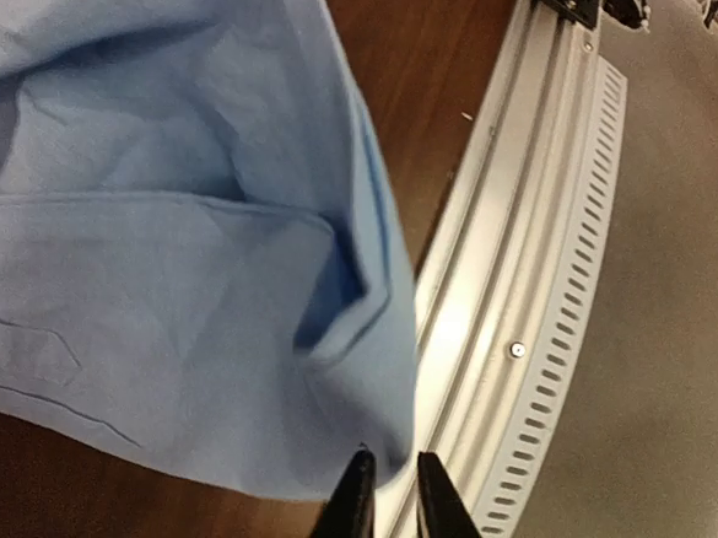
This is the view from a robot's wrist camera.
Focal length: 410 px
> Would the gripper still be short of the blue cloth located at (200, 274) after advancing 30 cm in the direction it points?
no
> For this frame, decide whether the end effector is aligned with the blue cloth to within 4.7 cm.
no
